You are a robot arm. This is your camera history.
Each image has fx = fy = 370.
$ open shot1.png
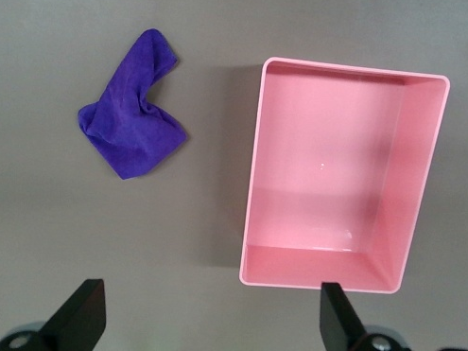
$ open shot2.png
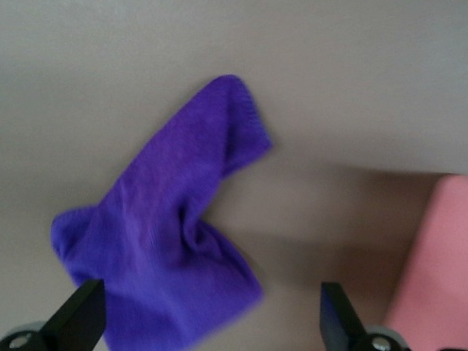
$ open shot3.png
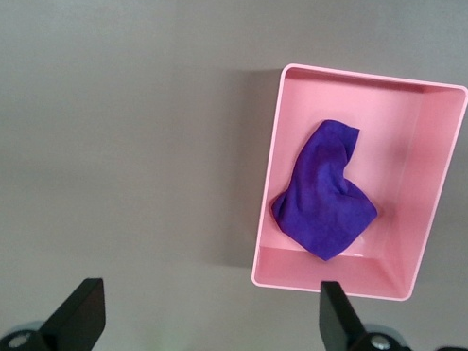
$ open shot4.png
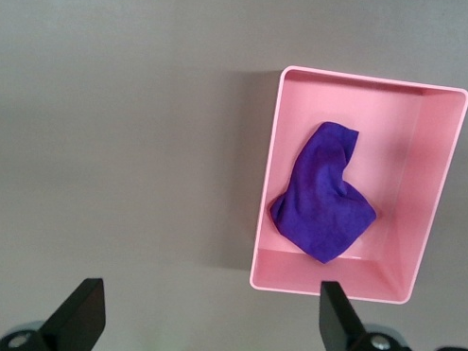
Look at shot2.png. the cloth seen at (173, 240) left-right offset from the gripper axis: left 32 millimetres
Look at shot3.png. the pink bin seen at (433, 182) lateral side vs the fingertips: right
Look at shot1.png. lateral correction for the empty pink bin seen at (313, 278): right
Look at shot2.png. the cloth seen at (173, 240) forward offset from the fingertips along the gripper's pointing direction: 72 millimetres
